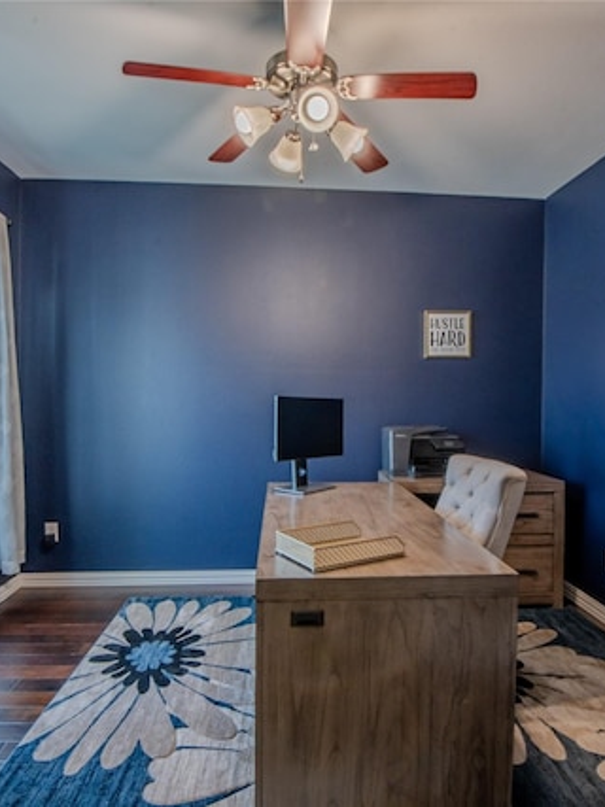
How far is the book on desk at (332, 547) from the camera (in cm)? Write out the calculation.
Opposite edges: (276, 554), (399, 537)
Physical span ~ 35.1 cm
Apparent span = sqrt((399 - 276)**2 + (554 - 537)**2) = 124 px
Focal length ~ 500 px
Distance = focal length * physical span / apparent span = 500 * 35.1 / 124 = 141.5 cm
